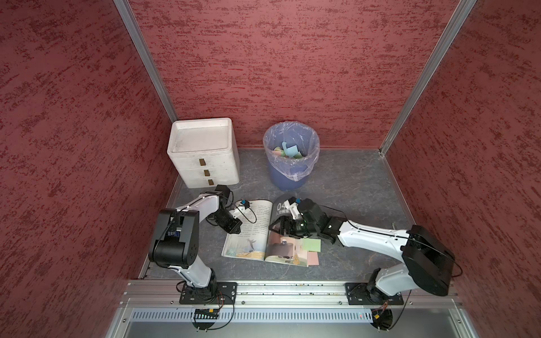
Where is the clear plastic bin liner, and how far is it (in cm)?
(301, 137), 99.2 cm
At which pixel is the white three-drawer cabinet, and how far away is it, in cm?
(205, 151), 87.6 cm
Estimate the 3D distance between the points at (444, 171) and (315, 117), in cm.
61.1
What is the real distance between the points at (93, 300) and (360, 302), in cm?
87.5
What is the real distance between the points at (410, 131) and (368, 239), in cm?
76.9
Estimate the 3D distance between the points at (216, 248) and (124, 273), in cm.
33.0
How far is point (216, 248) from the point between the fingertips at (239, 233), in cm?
11.2
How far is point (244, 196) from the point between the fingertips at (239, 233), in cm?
19.5
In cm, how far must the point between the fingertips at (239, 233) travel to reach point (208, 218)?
19.9
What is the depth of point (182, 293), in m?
0.750
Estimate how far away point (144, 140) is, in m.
0.864
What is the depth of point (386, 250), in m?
0.499
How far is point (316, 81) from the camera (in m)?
0.939
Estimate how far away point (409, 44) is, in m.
0.823
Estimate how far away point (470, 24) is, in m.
0.716
